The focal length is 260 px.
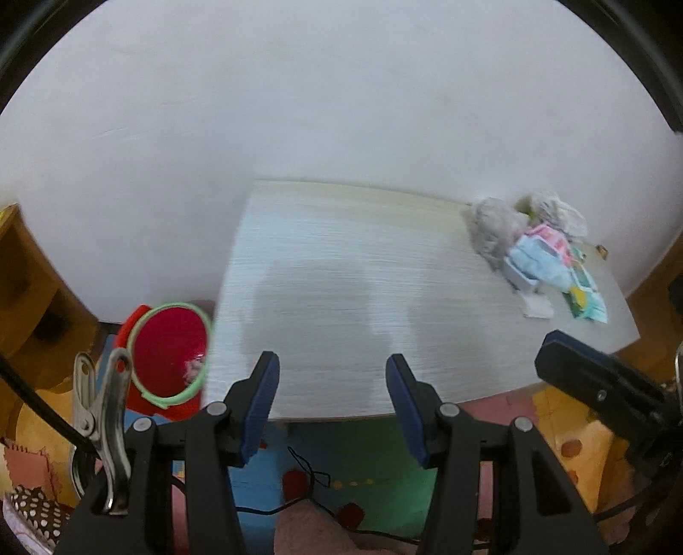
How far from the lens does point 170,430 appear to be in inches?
2.60

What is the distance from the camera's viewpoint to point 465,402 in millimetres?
255

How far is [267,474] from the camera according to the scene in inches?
27.68

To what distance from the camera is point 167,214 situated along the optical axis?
461 mm

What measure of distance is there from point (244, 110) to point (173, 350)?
614 millimetres

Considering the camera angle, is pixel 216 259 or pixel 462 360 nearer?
pixel 462 360

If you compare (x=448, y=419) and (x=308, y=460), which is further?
(x=308, y=460)

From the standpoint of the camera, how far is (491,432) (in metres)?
0.063

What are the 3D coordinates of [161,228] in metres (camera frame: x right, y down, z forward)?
(-0.389, -0.143, 0.489)

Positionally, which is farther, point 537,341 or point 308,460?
point 308,460

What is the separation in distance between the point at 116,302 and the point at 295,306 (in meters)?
0.817

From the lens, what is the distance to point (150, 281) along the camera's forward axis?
24.47 inches

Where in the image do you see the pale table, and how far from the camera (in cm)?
[341, 290], 31.6 cm

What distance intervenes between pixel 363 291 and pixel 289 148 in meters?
0.275

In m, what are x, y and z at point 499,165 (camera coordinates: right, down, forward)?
(0.344, -0.266, 0.425)

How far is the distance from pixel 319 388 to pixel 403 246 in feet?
0.800

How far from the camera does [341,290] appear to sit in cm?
31.6

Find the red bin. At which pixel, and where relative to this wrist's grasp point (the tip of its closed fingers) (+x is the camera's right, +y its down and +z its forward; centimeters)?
(169, 354), offset (-45.3, 13.6, 47.4)

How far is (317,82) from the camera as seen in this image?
1.009 feet
